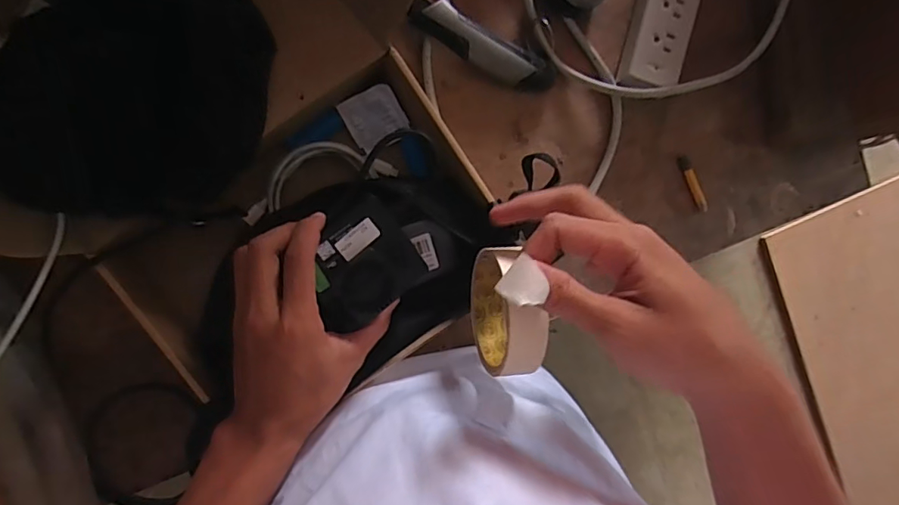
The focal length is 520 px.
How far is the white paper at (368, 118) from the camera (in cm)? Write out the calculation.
Opposite edges: (348, 131), (398, 102)
True size ≈ 4.9 cm
Size in pixels = sqrt((398 - 348)^2 + (131 - 102)^2) = 58 px
Distance from the camera = focal length * true size / size in pixels = 520 * 4.9 / 58 = 43.9 cm
